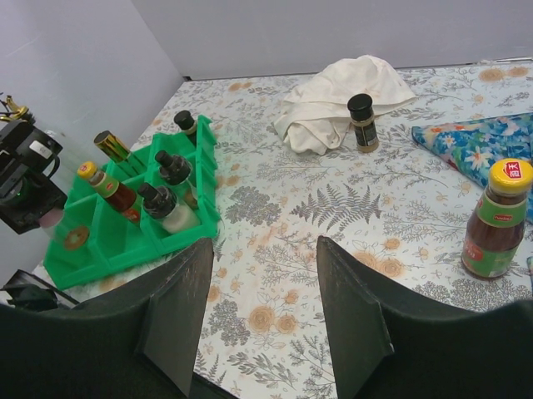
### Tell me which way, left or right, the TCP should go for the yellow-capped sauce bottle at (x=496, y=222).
right

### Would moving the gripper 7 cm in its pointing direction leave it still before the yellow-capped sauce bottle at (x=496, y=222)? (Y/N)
Y

